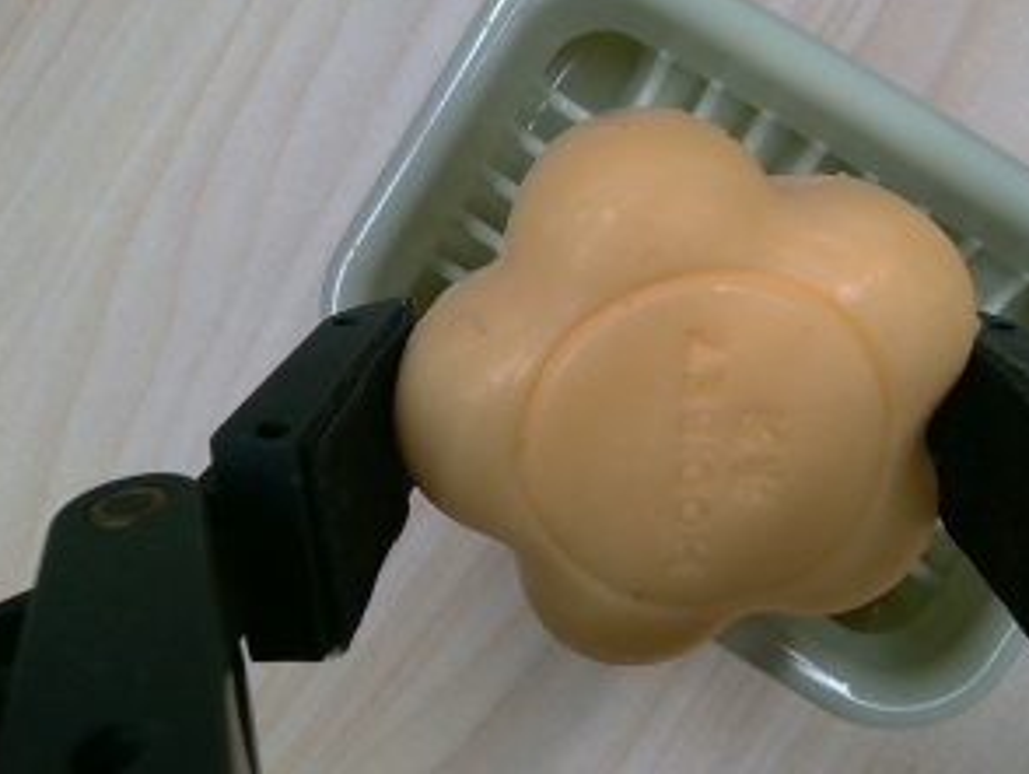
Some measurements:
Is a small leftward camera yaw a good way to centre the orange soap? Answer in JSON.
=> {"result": "no"}
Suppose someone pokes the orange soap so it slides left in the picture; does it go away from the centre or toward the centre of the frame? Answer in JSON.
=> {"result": "toward the centre"}
